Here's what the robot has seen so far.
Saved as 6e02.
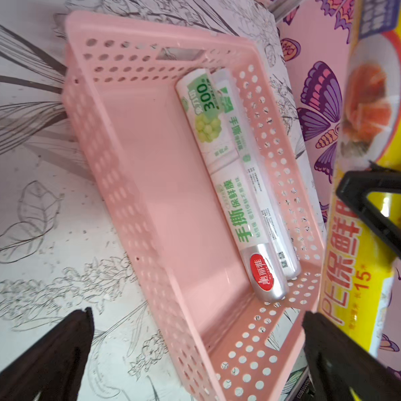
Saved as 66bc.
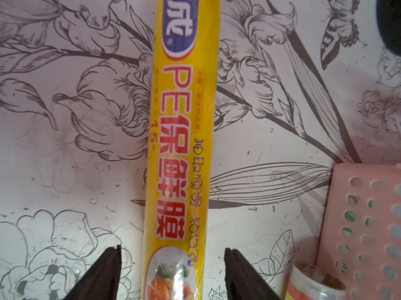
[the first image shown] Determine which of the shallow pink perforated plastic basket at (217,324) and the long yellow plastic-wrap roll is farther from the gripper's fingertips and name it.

shallow pink perforated plastic basket

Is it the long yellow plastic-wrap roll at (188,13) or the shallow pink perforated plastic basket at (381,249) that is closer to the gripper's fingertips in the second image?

long yellow plastic-wrap roll

